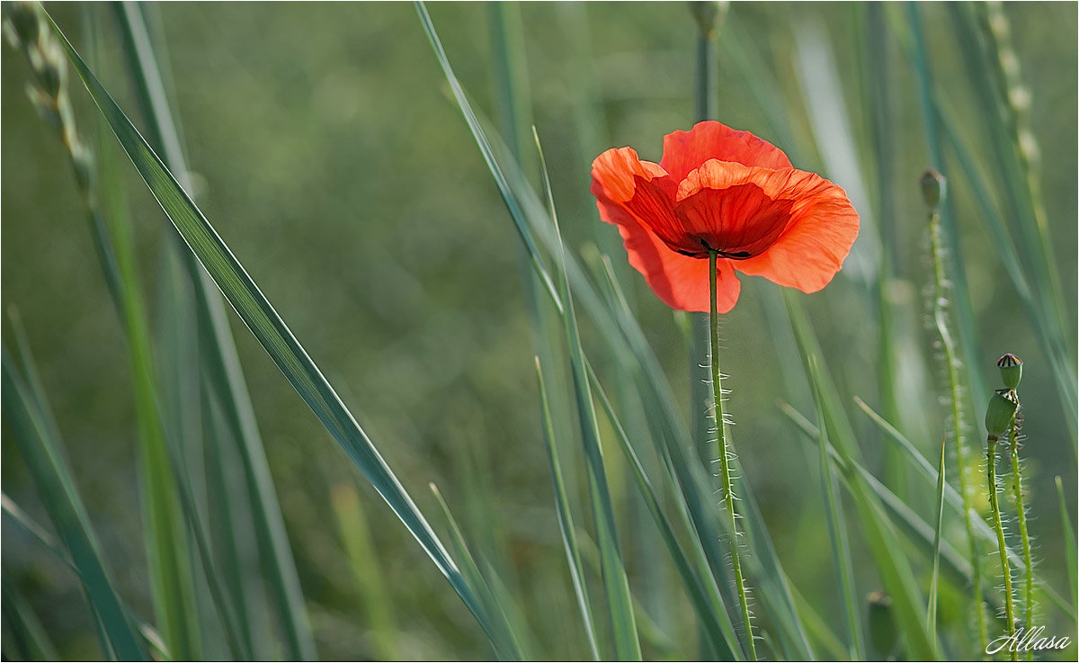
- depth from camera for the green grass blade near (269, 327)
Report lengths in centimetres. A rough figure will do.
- It's about 27 centimetres away.
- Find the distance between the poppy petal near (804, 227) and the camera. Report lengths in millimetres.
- Around 289 millimetres.
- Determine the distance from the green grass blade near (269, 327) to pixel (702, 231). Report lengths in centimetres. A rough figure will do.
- Estimated: 10 centimetres.
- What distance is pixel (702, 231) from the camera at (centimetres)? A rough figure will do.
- I'd estimate 28 centimetres.
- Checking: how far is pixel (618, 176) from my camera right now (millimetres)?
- The camera is 272 millimetres from pixel (618, 176).
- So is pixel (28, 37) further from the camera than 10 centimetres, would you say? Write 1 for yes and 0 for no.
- 1
